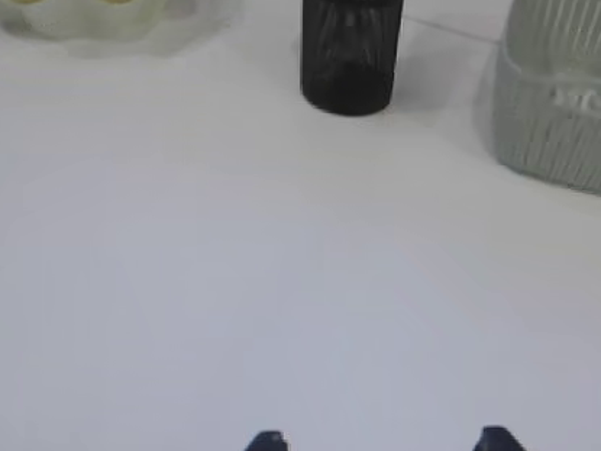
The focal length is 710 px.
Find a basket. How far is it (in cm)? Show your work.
Pixel: (351, 16)
Endpoints: (303, 46), (396, 48)
Size in pixels = sqrt((396 - 303)**2 + (48 - 46)**2) = 93 px
Actual size ~ 7.3 cm
Distance = focal length * actual size / size in pixels = 710 * 7.3 / 93 = 55.7 cm
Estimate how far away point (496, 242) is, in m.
0.508
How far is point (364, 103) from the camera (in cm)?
58.9
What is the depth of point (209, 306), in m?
0.439
